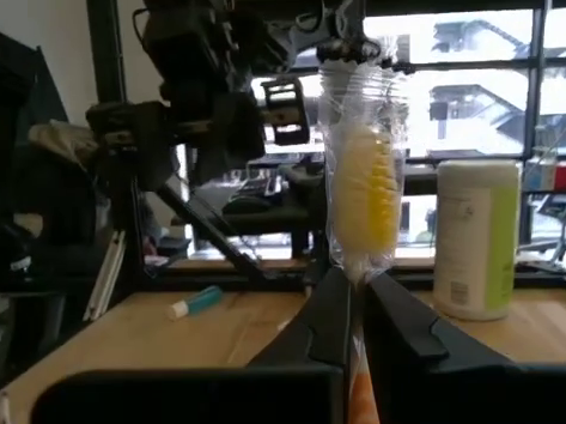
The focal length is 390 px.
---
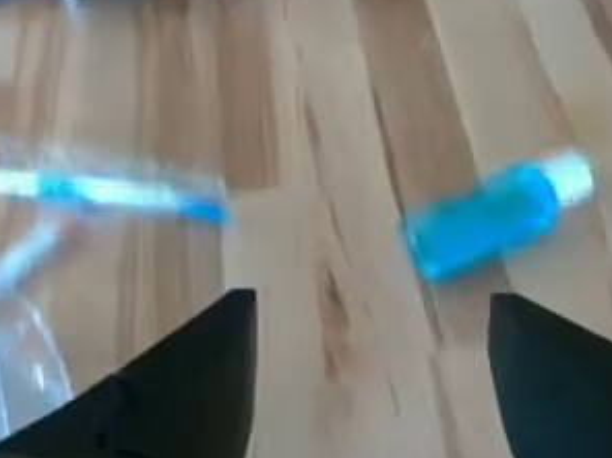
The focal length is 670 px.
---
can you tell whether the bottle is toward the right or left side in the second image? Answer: Right.
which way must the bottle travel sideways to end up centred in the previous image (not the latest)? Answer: Left.
